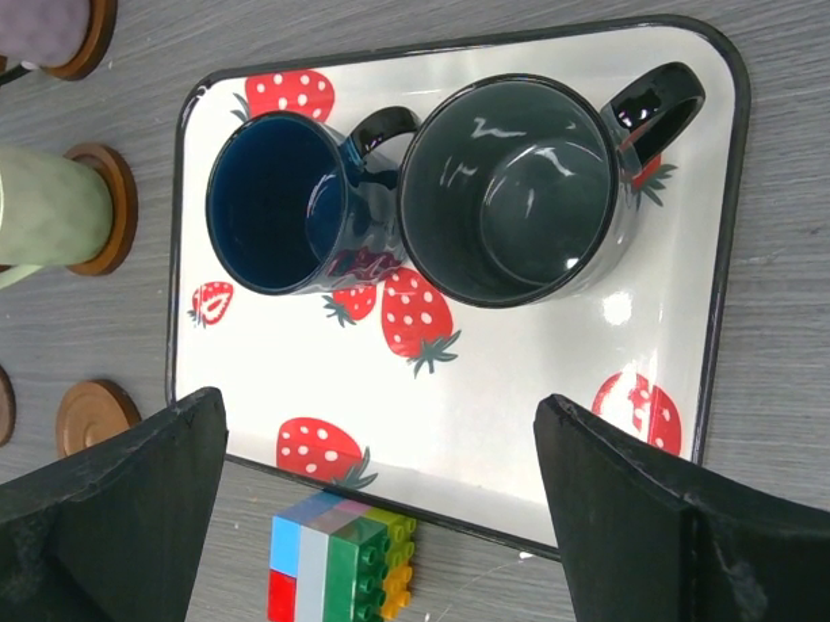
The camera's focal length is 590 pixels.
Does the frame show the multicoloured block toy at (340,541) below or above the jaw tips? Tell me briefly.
The multicoloured block toy at (340,541) appears below the jaw tips in the frame.
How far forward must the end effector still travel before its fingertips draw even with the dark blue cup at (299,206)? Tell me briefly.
Around 8.1 inches forward.
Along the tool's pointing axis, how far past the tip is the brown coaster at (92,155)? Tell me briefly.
13.1 inches forward.
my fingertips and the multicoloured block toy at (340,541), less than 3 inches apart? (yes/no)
no
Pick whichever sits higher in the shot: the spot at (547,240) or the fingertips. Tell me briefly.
In the shot, the spot at (547,240) appears higher than the fingertips.
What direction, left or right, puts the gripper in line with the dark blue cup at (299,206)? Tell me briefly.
Easy: left.
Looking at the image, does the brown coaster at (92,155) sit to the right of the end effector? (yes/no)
no
